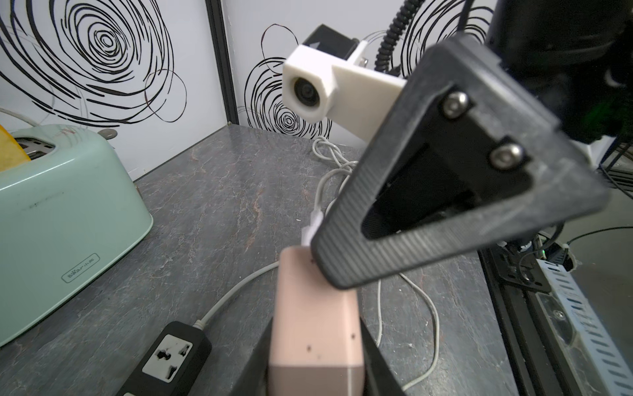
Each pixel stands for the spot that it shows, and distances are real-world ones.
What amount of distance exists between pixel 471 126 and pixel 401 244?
42 mm

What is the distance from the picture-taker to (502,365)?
0.856 ft

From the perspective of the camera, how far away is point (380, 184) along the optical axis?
0.07 meters

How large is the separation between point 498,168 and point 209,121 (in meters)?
0.79

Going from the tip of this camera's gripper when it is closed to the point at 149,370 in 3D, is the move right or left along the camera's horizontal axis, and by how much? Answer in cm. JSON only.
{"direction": "left", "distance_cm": 16.2}

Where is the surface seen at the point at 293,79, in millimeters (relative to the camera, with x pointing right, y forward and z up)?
(-13, 134, 68)

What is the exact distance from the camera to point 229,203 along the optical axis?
1.492ft

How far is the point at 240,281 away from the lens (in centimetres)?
31.5

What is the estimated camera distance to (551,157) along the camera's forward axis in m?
0.06

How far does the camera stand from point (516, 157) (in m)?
0.07

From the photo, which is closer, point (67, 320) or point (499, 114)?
point (499, 114)

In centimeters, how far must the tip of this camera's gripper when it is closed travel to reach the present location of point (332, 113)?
11.0

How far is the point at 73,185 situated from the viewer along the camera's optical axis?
0.26m

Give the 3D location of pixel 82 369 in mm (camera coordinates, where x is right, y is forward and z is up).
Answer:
(-253, 240, -172)

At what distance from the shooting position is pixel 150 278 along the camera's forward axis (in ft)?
1.06

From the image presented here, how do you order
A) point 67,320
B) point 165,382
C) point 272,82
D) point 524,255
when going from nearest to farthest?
point 165,382 < point 67,320 < point 524,255 < point 272,82

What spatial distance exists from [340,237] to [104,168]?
1.186ft

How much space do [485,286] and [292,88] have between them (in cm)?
38.9

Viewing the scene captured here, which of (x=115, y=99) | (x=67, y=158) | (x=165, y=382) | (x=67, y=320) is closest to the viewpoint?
(x=165, y=382)

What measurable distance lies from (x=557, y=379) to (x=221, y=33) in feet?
3.12

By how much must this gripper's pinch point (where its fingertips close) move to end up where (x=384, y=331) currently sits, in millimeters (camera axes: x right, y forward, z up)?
(89, 187, -107)

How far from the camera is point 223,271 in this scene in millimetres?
337

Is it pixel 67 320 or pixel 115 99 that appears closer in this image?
pixel 67 320

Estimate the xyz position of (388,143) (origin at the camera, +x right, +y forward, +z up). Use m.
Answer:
(0.023, 0.069, 0.017)

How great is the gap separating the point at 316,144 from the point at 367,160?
0.54 meters

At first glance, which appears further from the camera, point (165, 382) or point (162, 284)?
point (162, 284)

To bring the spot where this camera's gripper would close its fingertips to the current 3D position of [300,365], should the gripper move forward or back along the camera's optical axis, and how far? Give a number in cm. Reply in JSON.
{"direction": "back", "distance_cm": 3.6}
